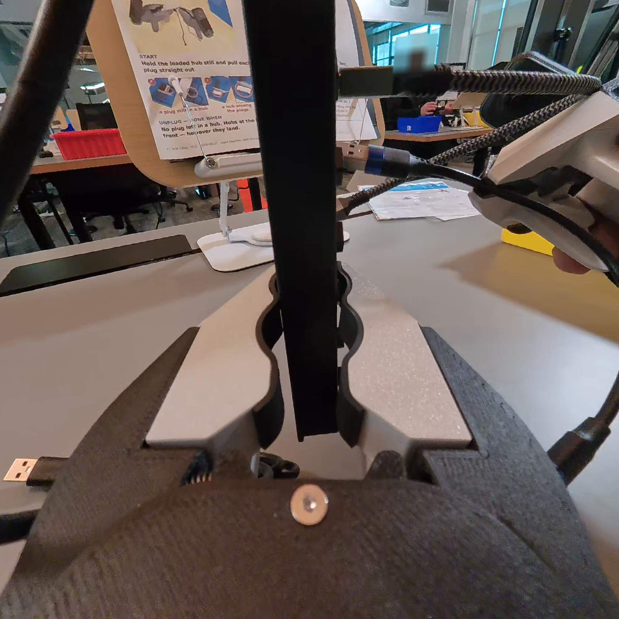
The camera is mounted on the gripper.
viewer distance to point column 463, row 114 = 247.7 cm
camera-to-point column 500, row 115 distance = 21.2 cm
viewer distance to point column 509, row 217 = 14.1 cm
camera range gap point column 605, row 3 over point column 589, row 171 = 369.0 cm
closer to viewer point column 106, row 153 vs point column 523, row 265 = Point column 523, row 265
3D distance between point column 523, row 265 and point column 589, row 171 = 31.4 cm
